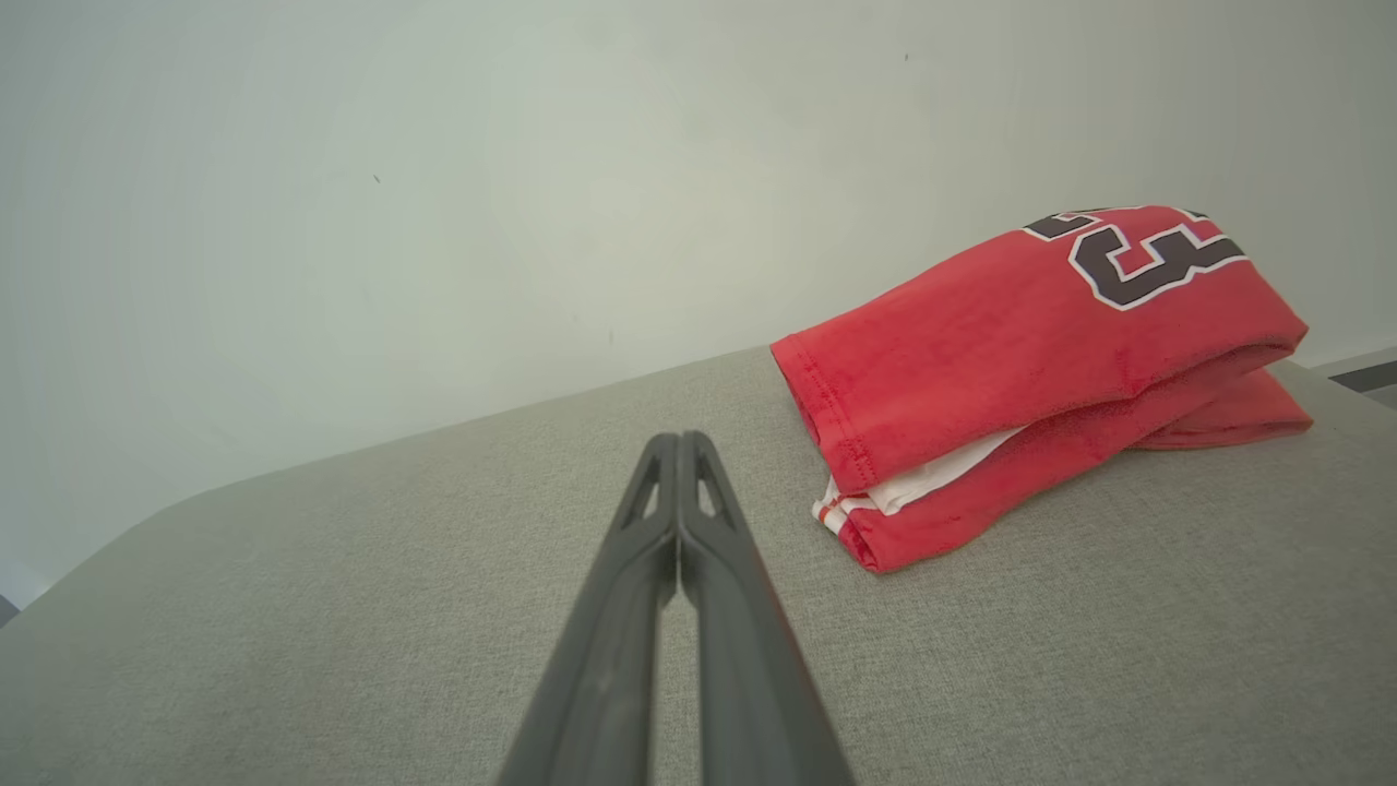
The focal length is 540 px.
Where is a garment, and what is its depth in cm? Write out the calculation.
Location: (1027, 359)
Endpoints: (817, 445), (1274, 290)
Size in pixels = √((1274 − 817)² + (445 − 290)²) = 483 px
Actual size ≈ 20.5 cm
Distance = focal length × actual size ÷ size in pixels = 540 × 20.5 ÷ 483 = 22.9 cm
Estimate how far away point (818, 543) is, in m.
0.256
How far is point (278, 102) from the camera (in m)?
0.550
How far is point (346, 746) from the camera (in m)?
0.232
